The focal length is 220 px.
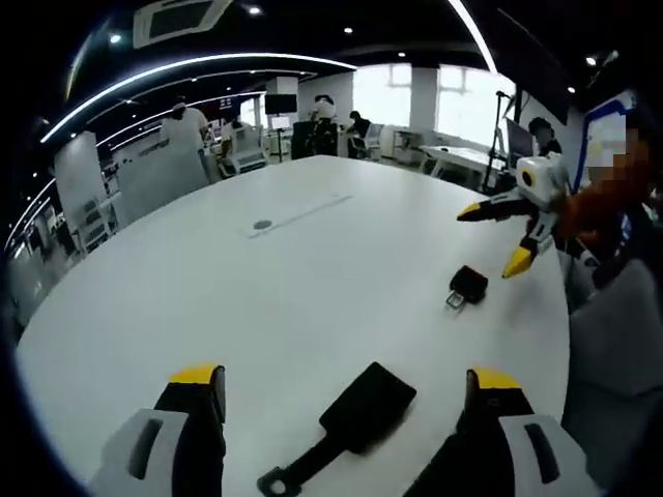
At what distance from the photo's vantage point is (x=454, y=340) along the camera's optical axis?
22.8 centimetres

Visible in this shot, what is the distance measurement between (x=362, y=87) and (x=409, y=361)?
5852 millimetres

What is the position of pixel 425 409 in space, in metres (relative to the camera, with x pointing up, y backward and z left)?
(-0.141, -0.166, -0.082)

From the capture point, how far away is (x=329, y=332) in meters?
0.243

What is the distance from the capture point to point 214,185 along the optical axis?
73.0 centimetres

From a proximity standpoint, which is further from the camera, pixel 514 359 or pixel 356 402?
pixel 514 359

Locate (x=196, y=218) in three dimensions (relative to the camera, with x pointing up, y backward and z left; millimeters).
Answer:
(121, -489, 388)

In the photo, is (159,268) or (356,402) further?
(159,268)

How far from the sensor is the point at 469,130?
3.232 metres

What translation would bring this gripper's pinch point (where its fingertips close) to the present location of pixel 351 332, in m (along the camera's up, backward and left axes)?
(-0.021, -0.127, -0.009)

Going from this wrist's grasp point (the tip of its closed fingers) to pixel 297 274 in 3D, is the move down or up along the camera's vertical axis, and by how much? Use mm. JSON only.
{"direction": "up", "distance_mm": 42}

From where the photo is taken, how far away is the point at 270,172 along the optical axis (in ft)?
2.715

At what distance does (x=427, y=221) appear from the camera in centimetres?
47.6

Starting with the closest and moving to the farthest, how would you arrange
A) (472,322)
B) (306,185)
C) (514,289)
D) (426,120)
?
(472,322)
(514,289)
(306,185)
(426,120)

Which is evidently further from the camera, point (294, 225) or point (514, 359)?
point (294, 225)

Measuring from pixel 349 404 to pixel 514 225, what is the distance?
667 millimetres

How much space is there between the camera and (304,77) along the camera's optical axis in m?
4.598

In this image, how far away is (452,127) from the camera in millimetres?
3427

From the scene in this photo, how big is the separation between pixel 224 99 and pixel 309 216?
22.188 ft

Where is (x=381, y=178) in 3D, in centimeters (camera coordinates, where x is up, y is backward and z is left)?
(30.8, -74.2, -15.0)

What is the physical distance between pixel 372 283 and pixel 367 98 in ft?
18.147

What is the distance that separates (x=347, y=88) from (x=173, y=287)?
19.716ft

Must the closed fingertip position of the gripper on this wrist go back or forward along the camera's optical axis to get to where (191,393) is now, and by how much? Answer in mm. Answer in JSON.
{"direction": "back", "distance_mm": 54}

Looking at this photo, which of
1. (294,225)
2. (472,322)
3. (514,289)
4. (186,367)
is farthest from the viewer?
(294,225)

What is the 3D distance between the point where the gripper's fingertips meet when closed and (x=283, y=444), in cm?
11.7

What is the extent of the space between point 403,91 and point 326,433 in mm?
5419

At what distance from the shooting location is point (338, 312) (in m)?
0.267
